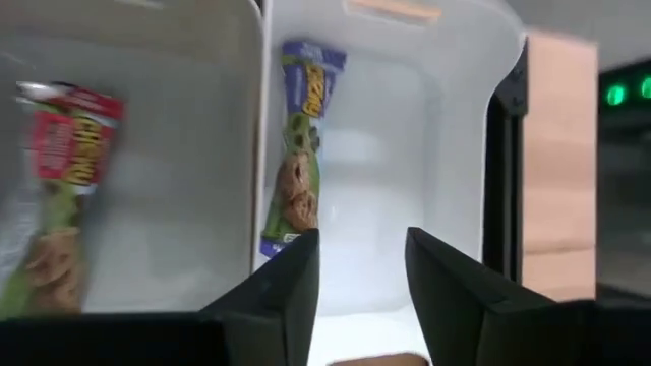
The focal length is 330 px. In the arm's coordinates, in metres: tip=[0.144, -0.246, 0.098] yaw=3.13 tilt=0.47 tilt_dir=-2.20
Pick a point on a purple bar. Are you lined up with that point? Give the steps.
Purple bar: at (300, 153)
Spot straight below the gripper: (303, 217)
Error right in the picture ≈ -0.001 m
Error up in the picture ≈ 0.039 m
Picture right, in the arm's axes = (cos(yaw), sin(yaw)) = (cos(3.13), sin(3.13)) = (-1.000, 0.012)
Picture up, in the arm's axes = (-sin(yaw), cos(yaw)) = (-0.012, -1.000)
Move = error right × picture right + error up × picture up = -0.001 × (-1.000, 0.012) + 0.039 × (-0.012, -1.000) = (0.001, -0.039) m
Goal = tip + move = (0.144, -0.246) + (0.001, -0.039) = (0.145, -0.285) m
Length of the move = √(0.001² + (-0.039)²) = 0.039 m
Lined up (within 0.02 m)? 0.039 ≥ 0.02, so no
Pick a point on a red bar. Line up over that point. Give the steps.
Red bar: at (61, 193)
Spot straight below the gripper: (303, 217)
Error right in the picture ≈ -0.121 m
Error up in the picture ≈ 0.014 m
Picture right, in the arm's axes = (cos(yaw), sin(yaw)) = (cos(3.13), sin(3.13)) = (-1.000, 0.012)
Picture up, in the arm's axes = (-sin(yaw), cos(yaw)) = (-0.012, -1.000)
Move = error right × picture right + error up × picture up = -0.121 × (-1.000, 0.012) + 0.014 × (-0.012, -1.000) = (0.121, -0.015) m
Goal = tip + move = (0.144, -0.246) + (0.121, -0.015) = (0.265, -0.261) m
Length of the move = √(0.121² + (-0.015)²) = 0.122 m
Lined up already (within 0.02 m)? 0.122 ≥ 0.02, so no
